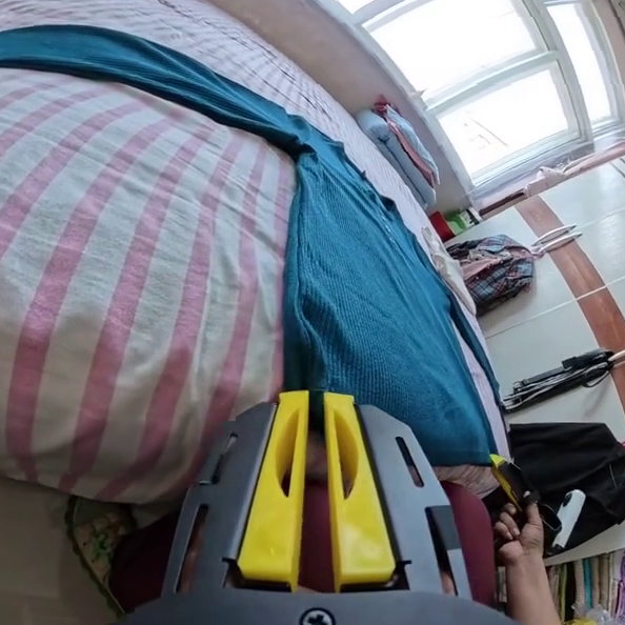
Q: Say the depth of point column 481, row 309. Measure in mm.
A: ~2370 millimeters
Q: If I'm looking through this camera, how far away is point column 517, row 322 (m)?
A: ~2.190 meters
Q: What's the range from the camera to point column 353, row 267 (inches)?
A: ~17.8 inches
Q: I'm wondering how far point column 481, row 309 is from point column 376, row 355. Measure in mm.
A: ~2450 millimeters
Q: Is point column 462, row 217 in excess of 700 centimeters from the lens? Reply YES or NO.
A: NO
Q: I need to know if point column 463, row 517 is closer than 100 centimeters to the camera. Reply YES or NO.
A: YES
